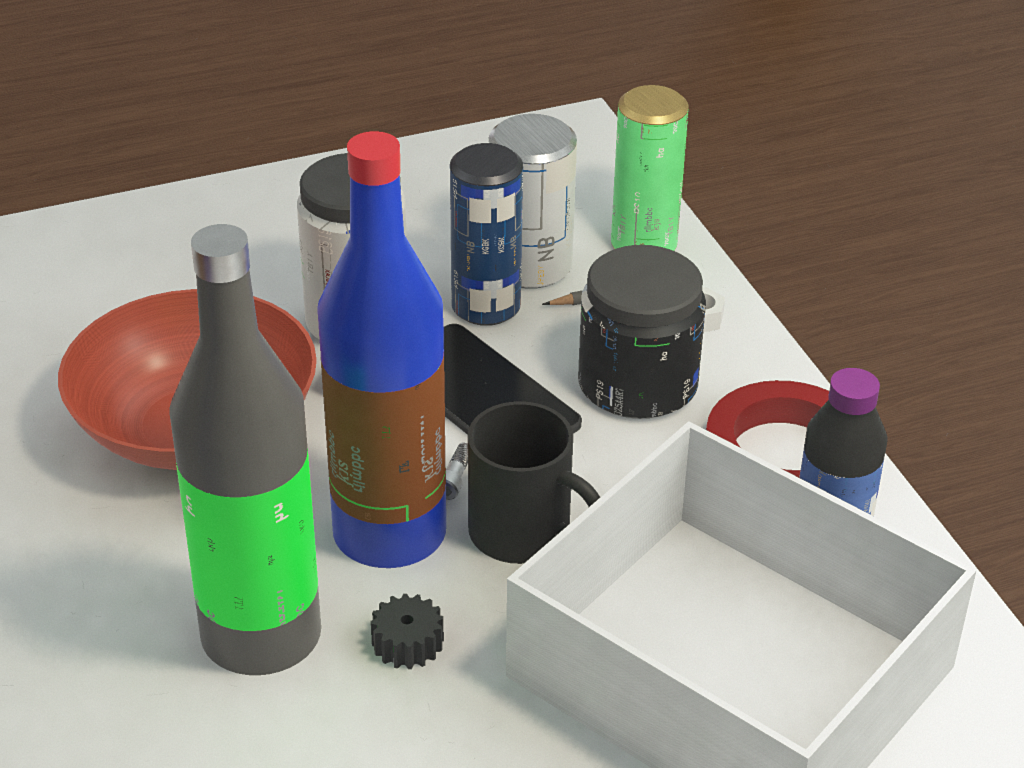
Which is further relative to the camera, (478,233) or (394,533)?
(478,233)

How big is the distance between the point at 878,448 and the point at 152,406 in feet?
1.688

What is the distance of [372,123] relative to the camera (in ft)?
10.666

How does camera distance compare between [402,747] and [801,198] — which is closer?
[402,747]

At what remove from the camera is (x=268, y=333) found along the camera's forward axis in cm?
138.3

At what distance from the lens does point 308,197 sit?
135.3cm

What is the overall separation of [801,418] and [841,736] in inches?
13.68

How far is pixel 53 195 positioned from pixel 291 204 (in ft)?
5.285

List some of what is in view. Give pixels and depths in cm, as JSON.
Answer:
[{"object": "bin", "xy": [734, 616], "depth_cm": 121.9}]

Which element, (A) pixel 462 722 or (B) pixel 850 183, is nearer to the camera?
(A) pixel 462 722

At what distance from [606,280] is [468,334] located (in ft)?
0.466

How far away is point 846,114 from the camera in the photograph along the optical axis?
129.49 inches

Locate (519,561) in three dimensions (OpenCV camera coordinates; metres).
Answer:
(0.005, 0.116, 1.256)

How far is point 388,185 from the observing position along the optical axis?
109.3 cm

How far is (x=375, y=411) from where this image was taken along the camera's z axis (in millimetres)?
1167

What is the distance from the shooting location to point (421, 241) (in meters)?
1.534

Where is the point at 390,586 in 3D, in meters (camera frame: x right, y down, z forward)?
(-0.078, 0.131, 1.241)

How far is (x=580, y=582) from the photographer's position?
3.940 feet
